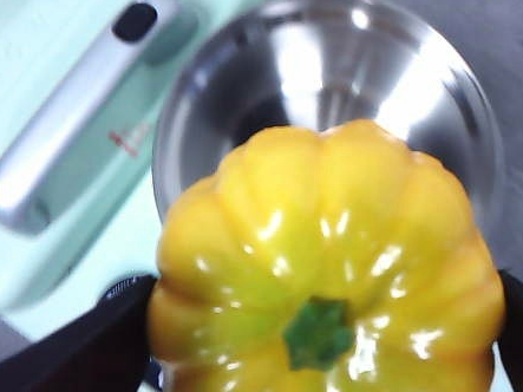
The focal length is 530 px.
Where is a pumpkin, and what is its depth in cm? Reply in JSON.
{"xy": [326, 338], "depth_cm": 8.9}
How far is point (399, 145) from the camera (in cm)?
10.6
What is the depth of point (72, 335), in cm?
9.3
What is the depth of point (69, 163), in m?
0.278
